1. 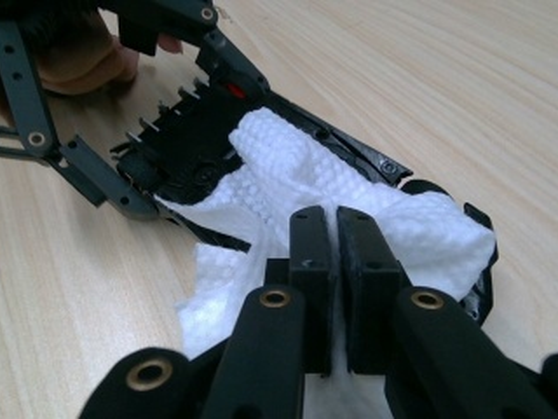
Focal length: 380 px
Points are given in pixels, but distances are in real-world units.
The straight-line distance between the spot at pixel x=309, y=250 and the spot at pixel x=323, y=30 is 9 inches.
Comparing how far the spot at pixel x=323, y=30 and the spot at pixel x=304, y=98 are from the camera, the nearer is the spot at pixel x=304, y=98.
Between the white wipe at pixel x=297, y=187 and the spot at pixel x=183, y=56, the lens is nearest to the white wipe at pixel x=297, y=187.
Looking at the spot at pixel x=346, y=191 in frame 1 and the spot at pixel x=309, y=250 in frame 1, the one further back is the spot at pixel x=346, y=191 in frame 1.
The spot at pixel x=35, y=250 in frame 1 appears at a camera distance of 7 inches.
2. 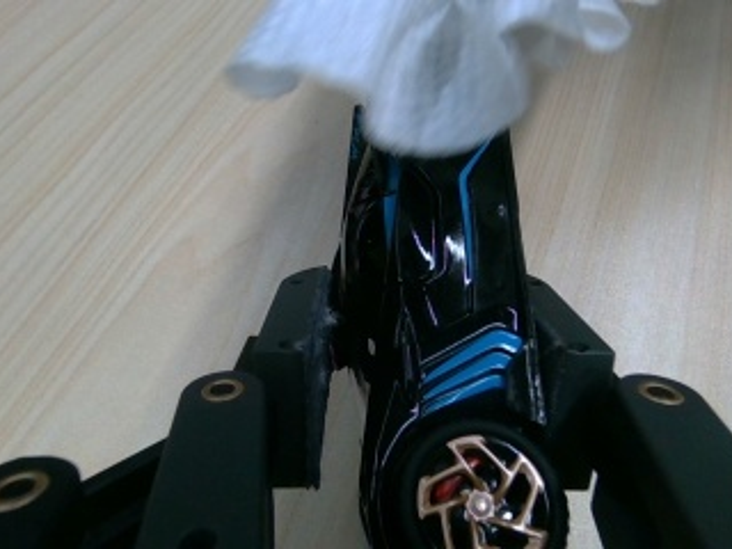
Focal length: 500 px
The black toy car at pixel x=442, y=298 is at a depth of 3 inches.
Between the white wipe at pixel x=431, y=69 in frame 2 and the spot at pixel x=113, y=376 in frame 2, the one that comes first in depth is the white wipe at pixel x=431, y=69 in frame 2.
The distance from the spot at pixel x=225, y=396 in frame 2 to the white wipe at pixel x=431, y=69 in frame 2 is 2 inches.
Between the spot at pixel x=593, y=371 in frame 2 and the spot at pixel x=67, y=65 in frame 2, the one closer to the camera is the spot at pixel x=593, y=371 in frame 2.
